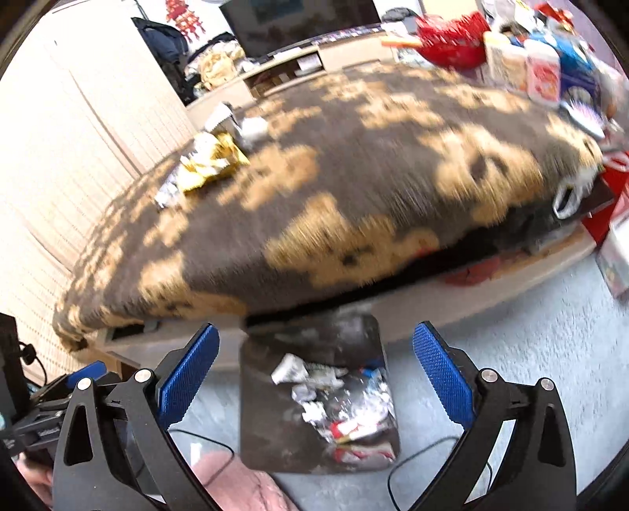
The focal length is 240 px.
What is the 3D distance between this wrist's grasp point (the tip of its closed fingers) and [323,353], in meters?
0.271

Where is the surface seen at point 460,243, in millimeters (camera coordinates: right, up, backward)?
(218, 22, -312)

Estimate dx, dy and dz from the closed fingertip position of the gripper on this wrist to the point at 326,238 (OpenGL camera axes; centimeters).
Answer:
(0.8, 5.1, -4.9)

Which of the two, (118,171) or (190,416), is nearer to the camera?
(190,416)

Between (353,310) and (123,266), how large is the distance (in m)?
0.334

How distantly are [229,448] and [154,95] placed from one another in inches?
54.64

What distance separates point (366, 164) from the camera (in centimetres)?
18.9

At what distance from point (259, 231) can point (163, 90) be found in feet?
4.040

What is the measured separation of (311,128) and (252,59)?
170.3cm

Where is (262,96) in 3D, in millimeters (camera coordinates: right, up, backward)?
(-353, 1097, -1352)

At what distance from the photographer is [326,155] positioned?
22.1 centimetres

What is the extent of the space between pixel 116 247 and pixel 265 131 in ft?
1.068

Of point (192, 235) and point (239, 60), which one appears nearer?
point (192, 235)

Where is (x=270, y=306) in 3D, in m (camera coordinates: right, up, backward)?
(-0.046, -0.052, -0.252)

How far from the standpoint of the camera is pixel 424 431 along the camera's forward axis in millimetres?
339

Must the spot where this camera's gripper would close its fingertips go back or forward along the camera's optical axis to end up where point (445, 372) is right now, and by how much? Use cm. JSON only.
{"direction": "back", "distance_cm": 5.4}

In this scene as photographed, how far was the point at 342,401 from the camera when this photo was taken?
1.293 feet

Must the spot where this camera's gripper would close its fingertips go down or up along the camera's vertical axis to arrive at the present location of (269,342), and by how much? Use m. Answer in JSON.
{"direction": "down", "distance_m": 0.082}

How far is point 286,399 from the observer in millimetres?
364

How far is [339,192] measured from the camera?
17.9 cm

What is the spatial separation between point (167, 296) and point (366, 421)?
388 mm

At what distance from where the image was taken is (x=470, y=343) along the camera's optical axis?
405 millimetres

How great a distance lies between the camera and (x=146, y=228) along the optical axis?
0.997ft

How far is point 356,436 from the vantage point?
35.1cm

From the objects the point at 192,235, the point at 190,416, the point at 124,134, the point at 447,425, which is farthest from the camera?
the point at 124,134

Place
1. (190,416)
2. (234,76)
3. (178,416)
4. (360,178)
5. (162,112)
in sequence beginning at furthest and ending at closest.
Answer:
(234,76) > (162,112) > (190,416) > (360,178) > (178,416)

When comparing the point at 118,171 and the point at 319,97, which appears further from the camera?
the point at 118,171
